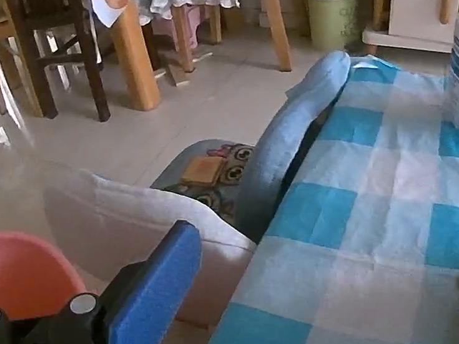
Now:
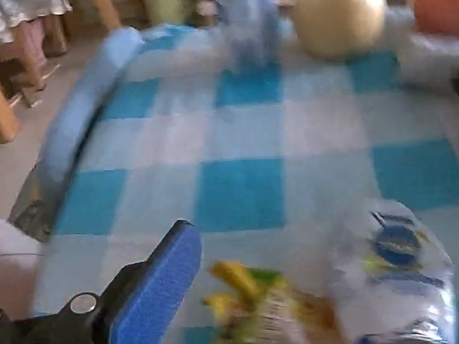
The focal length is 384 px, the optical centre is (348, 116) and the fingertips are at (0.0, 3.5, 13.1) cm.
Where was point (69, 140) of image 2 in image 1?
[290, 148]
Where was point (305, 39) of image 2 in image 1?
out of view
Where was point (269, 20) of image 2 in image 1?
out of view
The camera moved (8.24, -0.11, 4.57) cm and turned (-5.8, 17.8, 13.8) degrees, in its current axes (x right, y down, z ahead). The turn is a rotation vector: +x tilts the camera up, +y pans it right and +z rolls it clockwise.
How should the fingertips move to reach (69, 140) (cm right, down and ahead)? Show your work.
In image 1: (290, 148)
Lens distortion: too large to triangulate
Depth by eye: about 25.0 cm
Right of the camera: about -22.5 cm
Down from the camera: about 2.0 cm
From the fingertips = (right, down, depth) - fingertips = (-22.5, 2.0, 25.0) - (0.0, 3.5, 13.1) = (-22.5, -1.5, 11.9) cm
If I closed now, would that point be between the fingertips? no
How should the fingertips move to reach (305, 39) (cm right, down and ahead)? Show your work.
In image 1: out of view, so can't triangulate
Depth by eye: about 31.7 cm
Right of the camera: about -3.6 cm
Down from the camera: about -6.5 cm
From the fingertips = (right, down, depth) - fingertips = (-3.6, -6.5, 31.7) - (0.0, 3.5, 13.1) = (-3.6, -10.0, 18.6) cm
If I closed now, would that point be between the fingertips? no
